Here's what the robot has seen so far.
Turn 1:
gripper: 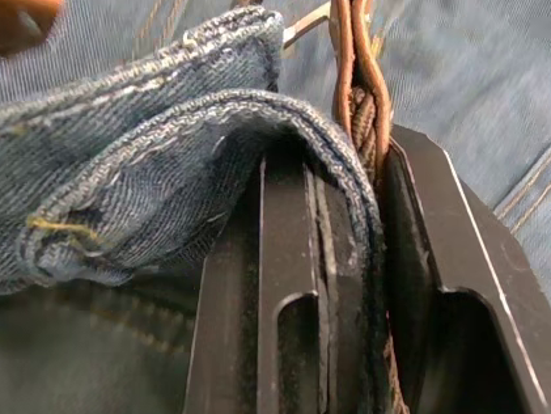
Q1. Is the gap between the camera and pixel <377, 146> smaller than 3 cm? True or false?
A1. false

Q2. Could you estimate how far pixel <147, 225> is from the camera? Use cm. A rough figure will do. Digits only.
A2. 8

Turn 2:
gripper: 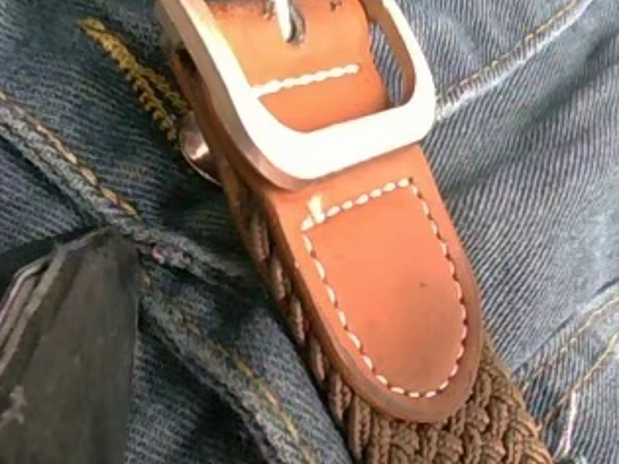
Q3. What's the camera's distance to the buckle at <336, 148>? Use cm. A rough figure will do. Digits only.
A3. 10

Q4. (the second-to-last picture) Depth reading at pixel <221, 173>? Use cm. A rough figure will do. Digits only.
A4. 8

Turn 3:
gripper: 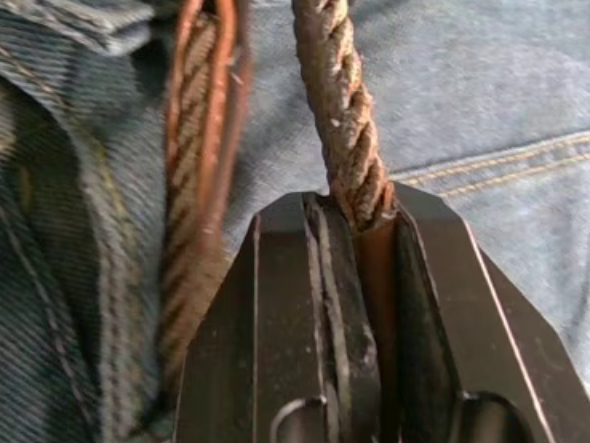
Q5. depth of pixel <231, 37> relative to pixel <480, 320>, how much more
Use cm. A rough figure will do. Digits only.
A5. 3

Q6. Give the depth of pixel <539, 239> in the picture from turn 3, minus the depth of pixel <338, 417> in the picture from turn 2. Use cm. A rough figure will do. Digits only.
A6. 13

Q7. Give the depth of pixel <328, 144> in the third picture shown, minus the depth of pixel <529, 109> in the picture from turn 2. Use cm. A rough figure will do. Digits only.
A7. -7

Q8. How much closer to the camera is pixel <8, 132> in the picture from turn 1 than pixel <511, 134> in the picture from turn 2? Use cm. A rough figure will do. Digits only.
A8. 9

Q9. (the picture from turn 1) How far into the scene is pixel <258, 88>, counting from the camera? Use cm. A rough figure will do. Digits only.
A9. 8

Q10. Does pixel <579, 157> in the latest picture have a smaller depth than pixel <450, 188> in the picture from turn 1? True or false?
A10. false

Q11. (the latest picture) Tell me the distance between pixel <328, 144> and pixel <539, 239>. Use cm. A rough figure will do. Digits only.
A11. 16

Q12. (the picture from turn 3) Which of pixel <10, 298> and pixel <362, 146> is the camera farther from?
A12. pixel <10, 298>

